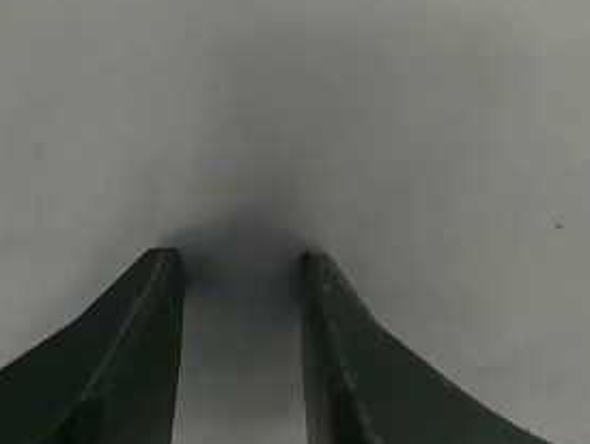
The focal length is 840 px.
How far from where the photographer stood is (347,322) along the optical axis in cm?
11.0

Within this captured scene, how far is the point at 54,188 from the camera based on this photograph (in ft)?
0.493

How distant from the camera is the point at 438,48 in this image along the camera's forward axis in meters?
0.133

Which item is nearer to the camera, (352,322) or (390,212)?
(352,322)

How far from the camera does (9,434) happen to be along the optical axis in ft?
0.250

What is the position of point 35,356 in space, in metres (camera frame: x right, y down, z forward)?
(-0.030, 0.015, 0.098)

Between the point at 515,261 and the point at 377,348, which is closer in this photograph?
the point at 377,348

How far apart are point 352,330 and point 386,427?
2.9cm

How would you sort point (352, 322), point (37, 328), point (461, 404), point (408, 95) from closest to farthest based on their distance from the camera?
point (461, 404)
point (352, 322)
point (408, 95)
point (37, 328)

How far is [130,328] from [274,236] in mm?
49

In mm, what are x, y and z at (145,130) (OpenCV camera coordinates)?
(-26, -16, 144)

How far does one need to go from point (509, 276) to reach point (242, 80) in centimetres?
5.9

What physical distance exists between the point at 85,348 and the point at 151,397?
0.017 m

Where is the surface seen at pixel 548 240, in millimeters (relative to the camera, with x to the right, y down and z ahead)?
(44, 3, 149)

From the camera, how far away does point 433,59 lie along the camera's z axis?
134 millimetres

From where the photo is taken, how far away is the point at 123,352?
10.0 centimetres

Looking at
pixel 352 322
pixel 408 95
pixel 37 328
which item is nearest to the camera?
pixel 352 322

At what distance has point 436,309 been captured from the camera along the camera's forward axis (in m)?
0.157

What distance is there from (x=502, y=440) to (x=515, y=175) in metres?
0.075

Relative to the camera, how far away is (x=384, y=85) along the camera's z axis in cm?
13.7

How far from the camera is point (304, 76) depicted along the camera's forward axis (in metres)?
0.137

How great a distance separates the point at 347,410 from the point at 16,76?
0.087 metres
